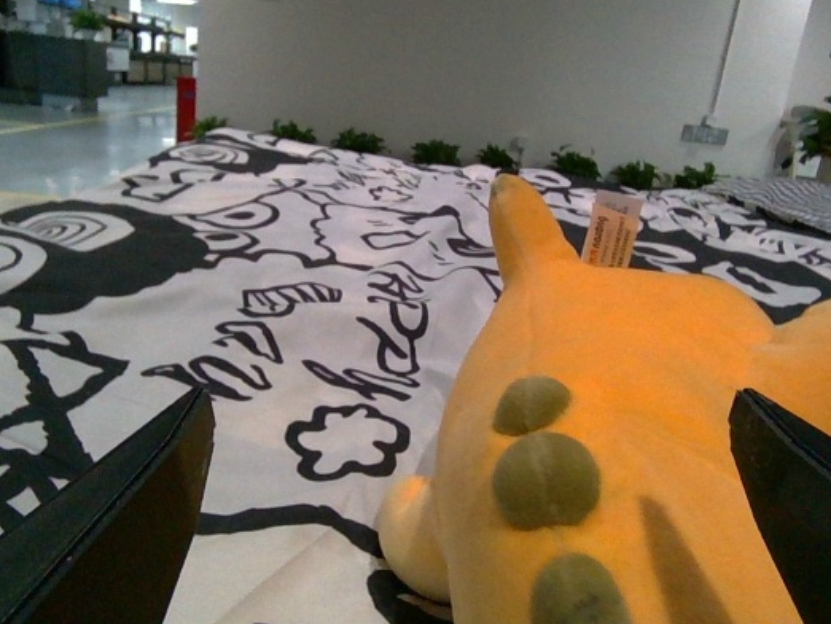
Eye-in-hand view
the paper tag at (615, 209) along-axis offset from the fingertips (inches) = 6.9
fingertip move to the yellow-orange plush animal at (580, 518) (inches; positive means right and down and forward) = 0.9, 1.3, 0.2
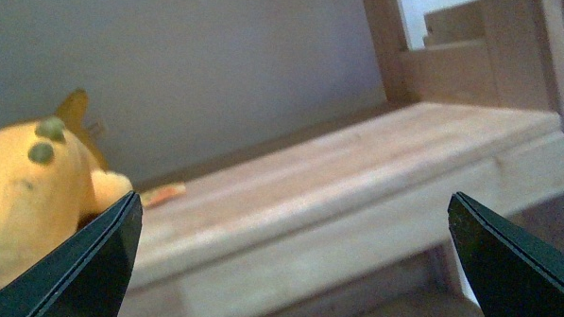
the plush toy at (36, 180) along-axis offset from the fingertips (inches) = 4.8
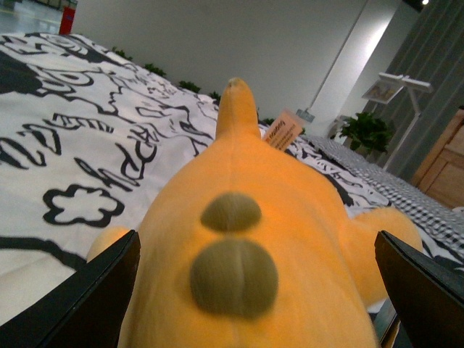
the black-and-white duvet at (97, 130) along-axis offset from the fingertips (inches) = 10.6
